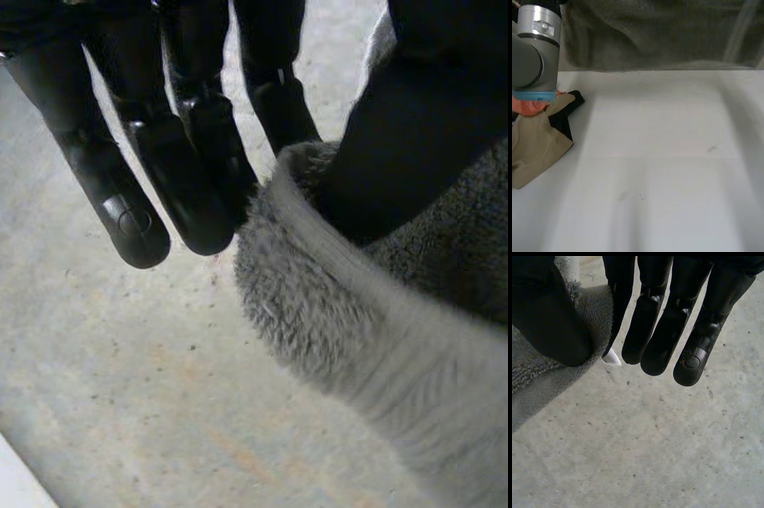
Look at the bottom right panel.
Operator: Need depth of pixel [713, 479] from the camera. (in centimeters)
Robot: 62.2 cm.
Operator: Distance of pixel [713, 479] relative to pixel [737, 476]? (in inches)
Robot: 3.5 in.
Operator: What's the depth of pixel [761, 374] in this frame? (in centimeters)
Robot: 76.6 cm.
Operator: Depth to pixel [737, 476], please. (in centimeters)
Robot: 65.2 cm.
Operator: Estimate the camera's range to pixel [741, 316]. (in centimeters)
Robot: 78.7 cm.
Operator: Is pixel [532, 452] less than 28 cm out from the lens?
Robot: Nope.
